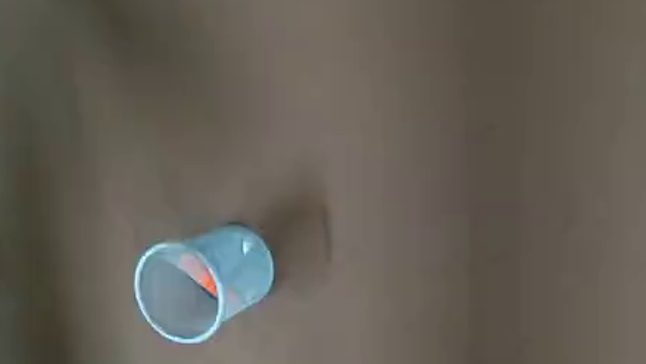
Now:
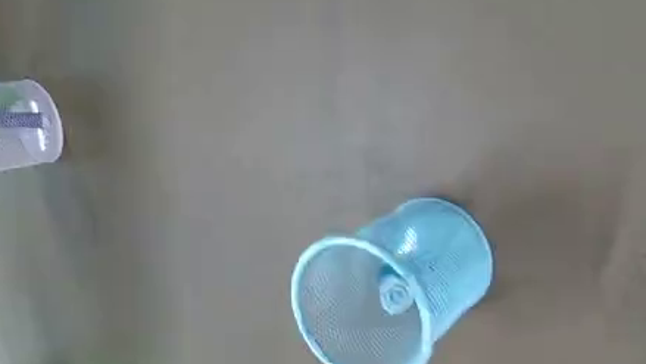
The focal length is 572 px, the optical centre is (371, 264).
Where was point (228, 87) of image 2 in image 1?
[78, 201]
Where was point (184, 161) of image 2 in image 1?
[55, 263]
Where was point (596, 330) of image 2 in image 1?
[340, 285]
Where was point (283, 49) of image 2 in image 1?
[110, 166]
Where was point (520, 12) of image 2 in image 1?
[239, 111]
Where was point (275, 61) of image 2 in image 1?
[107, 175]
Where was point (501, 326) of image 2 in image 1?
[289, 304]
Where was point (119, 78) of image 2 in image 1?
out of view
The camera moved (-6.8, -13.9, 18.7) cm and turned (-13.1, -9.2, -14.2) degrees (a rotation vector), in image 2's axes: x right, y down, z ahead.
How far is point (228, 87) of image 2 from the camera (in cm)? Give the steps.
Match in image 1: (78, 201)
Lens distortion: small
Without the rotation = (78, 201) rotated by (13.1, 9.2, 14.2) degrees = (211, 12)
Disparity in y = 12 − 87 = -75 px
Pixels from centre = 12 − 264 = -252 px
Depth = (focal length × move down − pixels from centre × move ahead) / disparity = (572 × (-13.9) − (-252) × 18.7) / (-75) = (-7950.8 − (-4712.4)) / (-75) = -3238.4 / (-75) = 43.2 cm
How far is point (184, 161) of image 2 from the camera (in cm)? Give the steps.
Match in image 1: (55, 263)
Lens distortion: small
Without the rotation = (55, 263) rotated by (13.1, 9.2, 14.2) degrees = (181, 71)
Disparity in y = 71 − 161 = -90 px
Pixels from centre = 71 − 264 = -193 px
Depth = (focal length × move down − pixels from centre × move ahead) / disparity = (572 × (-13.9) − (-193) × 18.7) / (-90) = (-7950.8 − (-3609.1)) / (-90) = -4341.7 / (-90) = 48.2 cm
